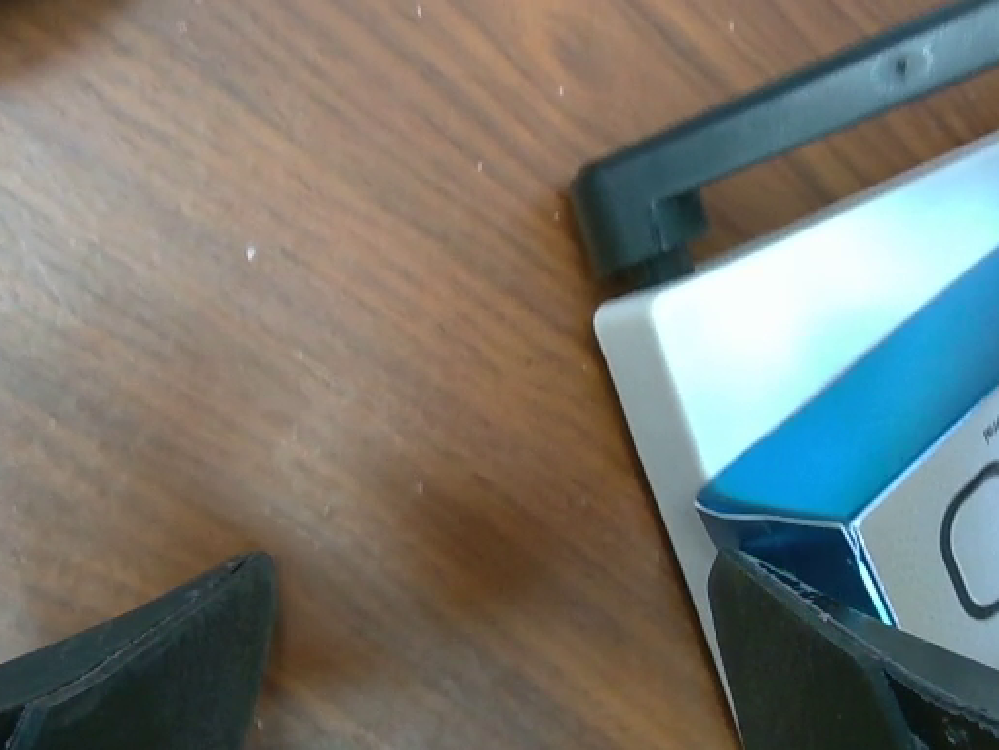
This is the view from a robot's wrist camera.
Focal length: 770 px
Input: Is the box at (931, 491) within a radius of 4 cm around the gripper fingertips? (Y/N)
Output: N
